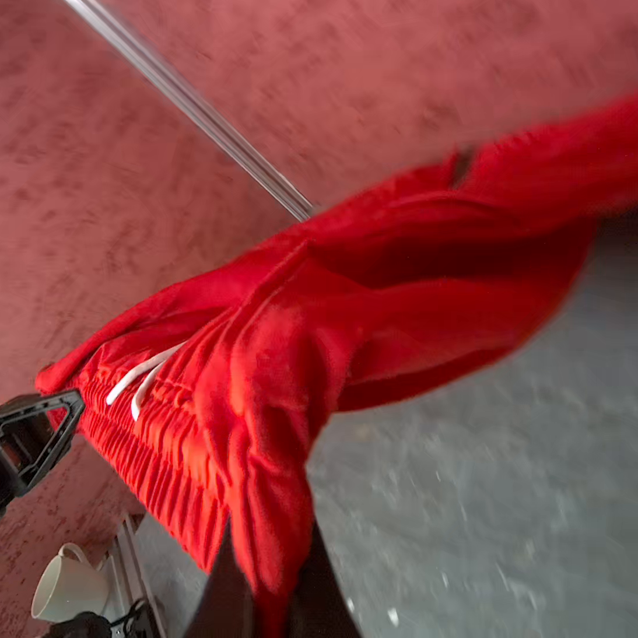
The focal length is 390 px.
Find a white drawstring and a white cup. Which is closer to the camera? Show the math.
White drawstring: pixel (159, 359), depth ≈ 27.9 cm
White cup: pixel (73, 590), depth ≈ 66.5 cm
Compare the depths: 27.9 < 66.5
Closer to the camera: white drawstring
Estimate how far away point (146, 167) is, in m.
0.786
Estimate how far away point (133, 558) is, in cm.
70.2
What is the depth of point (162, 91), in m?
0.789
